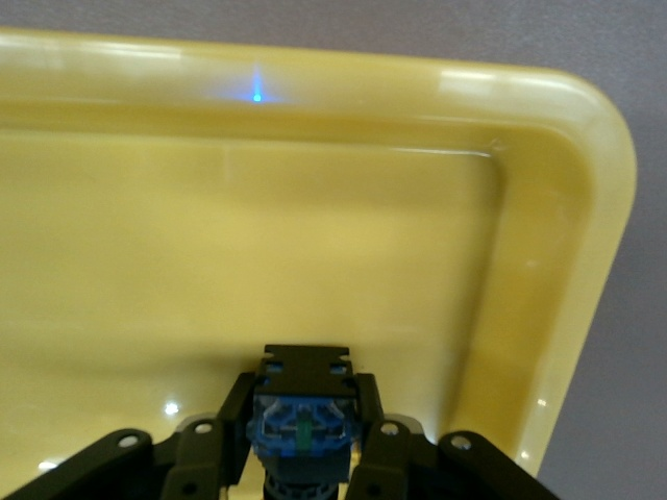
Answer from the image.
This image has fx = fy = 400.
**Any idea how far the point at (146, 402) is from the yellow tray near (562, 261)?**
16.2 centimeters

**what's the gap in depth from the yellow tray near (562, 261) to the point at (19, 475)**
3.9 centimeters

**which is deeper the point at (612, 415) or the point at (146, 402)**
the point at (612, 415)

